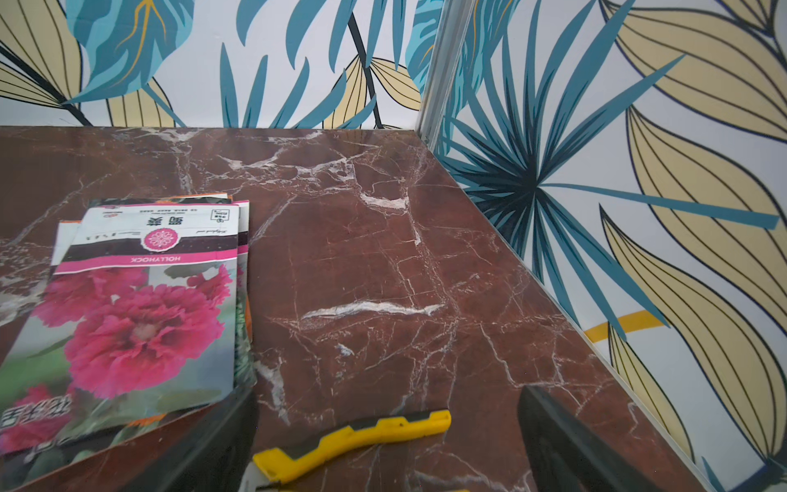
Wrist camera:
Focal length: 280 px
Tool tip moves 8.4 cm along its heading. Still short of the yellow knife afterwards? Return a boolean.
=> False
For the fingers to point straight at the yellow knife, how much horizontal and vertical travel is needed? Use centimeters.
=> 2.1 to the left / 8.8 down
